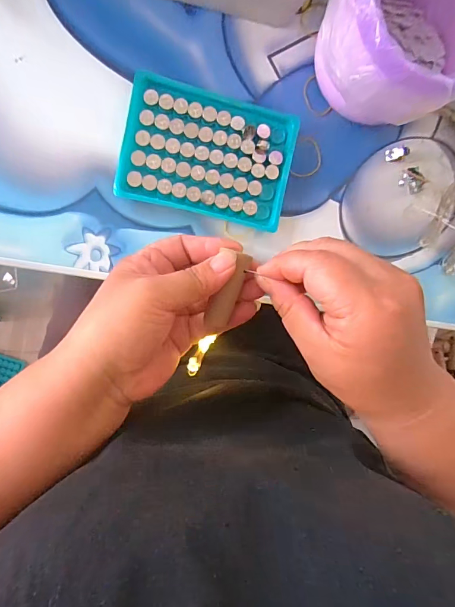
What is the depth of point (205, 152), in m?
0.276
